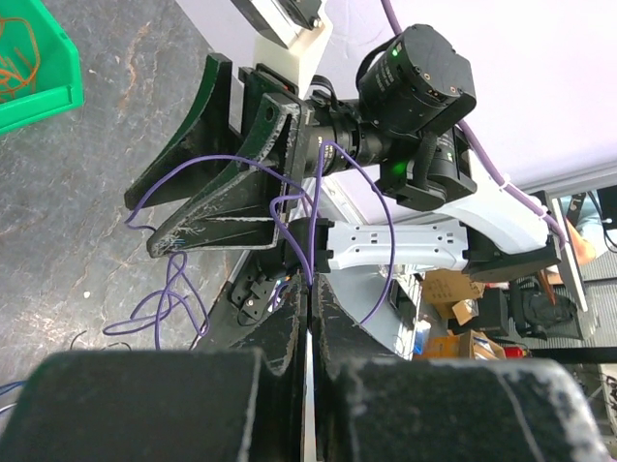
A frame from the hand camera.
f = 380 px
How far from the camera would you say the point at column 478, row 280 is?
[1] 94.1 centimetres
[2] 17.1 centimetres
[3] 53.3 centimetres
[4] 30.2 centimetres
[3]
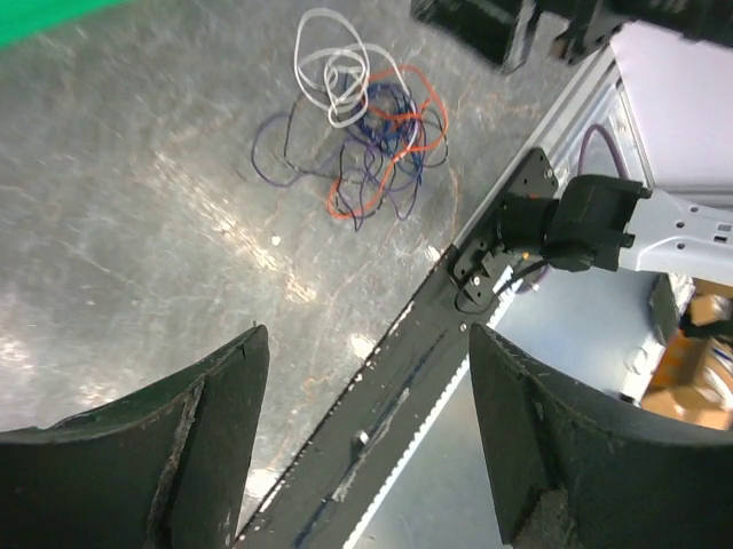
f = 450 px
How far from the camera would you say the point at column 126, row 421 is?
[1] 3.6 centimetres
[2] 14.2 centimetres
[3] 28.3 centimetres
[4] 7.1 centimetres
[4]
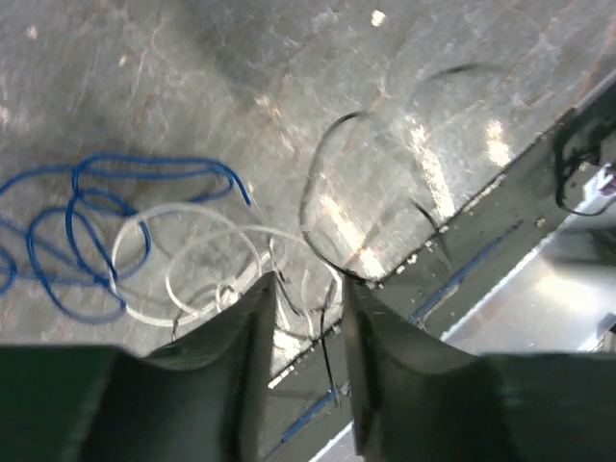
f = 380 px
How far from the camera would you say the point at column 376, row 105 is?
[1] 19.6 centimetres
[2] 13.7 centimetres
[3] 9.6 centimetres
[1]
